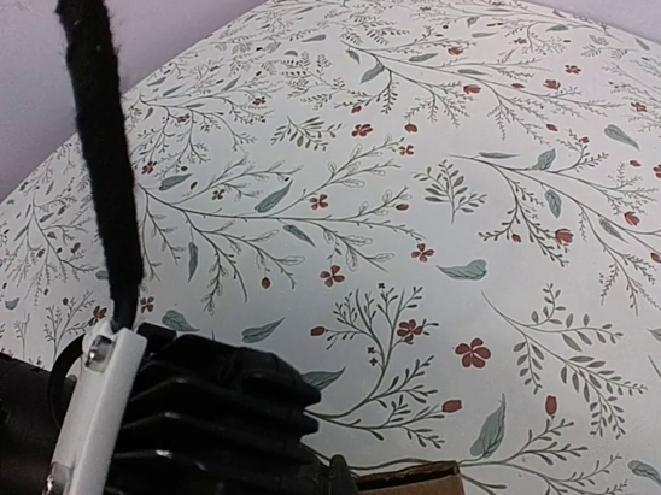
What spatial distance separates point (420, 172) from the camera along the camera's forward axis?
0.28 metres

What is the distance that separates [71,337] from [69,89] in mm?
419

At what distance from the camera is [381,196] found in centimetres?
27.1

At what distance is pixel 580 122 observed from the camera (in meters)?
0.27

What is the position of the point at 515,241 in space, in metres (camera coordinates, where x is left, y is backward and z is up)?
(-0.109, -0.226, 0.004)

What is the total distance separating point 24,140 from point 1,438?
55.1 cm

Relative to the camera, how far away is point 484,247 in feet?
0.75

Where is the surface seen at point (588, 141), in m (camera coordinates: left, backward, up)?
(-0.191, -0.258, 0.080)

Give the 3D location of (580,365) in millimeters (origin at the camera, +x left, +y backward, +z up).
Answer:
(-126, -174, -58)

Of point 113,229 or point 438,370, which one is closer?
point 113,229

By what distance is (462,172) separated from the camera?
267 mm

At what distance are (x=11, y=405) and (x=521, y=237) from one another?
259 mm

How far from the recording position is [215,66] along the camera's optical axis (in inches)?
18.74

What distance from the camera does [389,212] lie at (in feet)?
0.86

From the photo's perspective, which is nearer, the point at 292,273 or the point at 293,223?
the point at 292,273

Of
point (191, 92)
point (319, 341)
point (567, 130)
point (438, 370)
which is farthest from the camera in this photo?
point (191, 92)

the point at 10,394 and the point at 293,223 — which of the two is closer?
the point at 10,394

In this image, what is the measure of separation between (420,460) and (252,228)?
0.611 ft

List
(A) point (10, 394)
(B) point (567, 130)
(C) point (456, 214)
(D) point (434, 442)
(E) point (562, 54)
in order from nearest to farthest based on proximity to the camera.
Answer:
(A) point (10, 394) < (D) point (434, 442) < (C) point (456, 214) < (B) point (567, 130) < (E) point (562, 54)

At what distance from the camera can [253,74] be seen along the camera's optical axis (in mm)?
431

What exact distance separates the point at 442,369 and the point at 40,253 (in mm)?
380

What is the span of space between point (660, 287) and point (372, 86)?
0.29 m

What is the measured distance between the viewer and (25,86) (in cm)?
43.7
